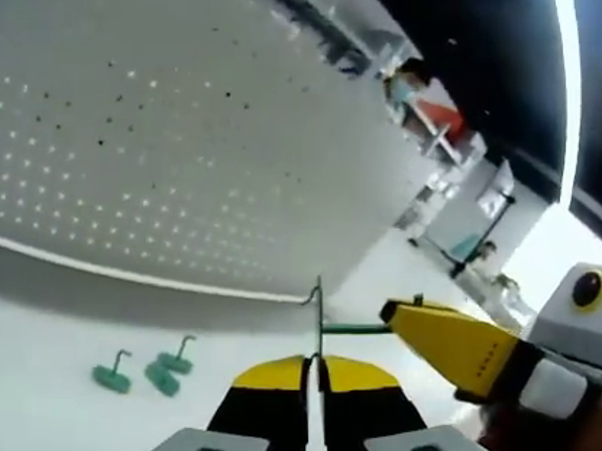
- the spot at pixel (161, 26) camera depth (cm): 22.1
- depth order the spot at pixel (266, 284) vs the white perforated mounting plate at (175, 133) - farther: spot at pixel (266, 284)
- distance to the spot at pixel (515, 291) minus distance to the spot at pixel (274, 155) (cm): 281.7
- measured depth of the spot at pixel (459, 83) (cm): 331.2
- the spot at pixel (146, 23) depth (cm): 21.2
- the spot at pixel (521, 104) camera distance (cm): 280.1
- spatial distance the white perforated mounting plate at (175, 133) to the spot at pixel (161, 26) (cm): 11.6
